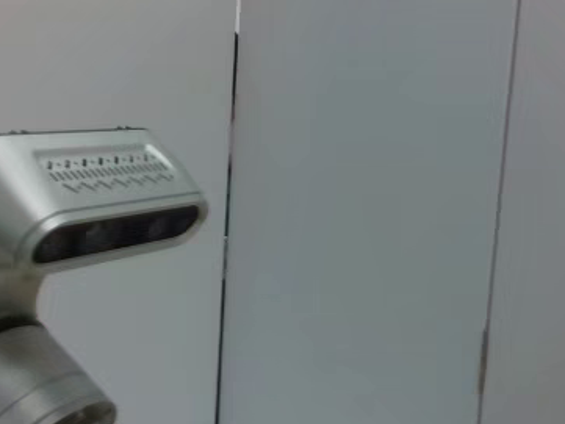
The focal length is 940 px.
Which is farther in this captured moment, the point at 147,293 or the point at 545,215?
the point at 147,293

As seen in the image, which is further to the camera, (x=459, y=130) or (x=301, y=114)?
(x=301, y=114)

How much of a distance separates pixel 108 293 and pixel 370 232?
0.30 meters

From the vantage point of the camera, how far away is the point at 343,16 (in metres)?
0.83

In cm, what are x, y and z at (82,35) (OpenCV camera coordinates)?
(-18.4, -16.2, 90.7)

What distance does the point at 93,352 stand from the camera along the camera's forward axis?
94.0cm

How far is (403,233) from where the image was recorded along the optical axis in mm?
748

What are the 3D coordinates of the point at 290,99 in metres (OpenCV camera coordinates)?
(0.008, -0.105, 0.897)

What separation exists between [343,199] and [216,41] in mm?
251

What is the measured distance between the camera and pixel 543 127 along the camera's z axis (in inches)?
24.60

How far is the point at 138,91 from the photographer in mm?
937

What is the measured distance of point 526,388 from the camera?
62.8 cm

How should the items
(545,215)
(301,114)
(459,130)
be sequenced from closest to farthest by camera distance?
(545,215), (459,130), (301,114)

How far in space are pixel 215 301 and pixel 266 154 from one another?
0.17 meters

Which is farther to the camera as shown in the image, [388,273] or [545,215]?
[388,273]

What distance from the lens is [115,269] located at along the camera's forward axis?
37.02 inches

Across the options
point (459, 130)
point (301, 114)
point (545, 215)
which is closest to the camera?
point (545, 215)

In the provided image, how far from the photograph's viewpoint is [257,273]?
3.091 ft

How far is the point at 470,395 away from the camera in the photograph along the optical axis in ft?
2.21

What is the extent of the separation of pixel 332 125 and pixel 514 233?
0.24 m

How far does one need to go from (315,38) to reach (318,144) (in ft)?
0.31

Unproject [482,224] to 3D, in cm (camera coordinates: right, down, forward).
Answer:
(14.3, 0.9, 66.9)

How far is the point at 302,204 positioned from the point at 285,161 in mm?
52
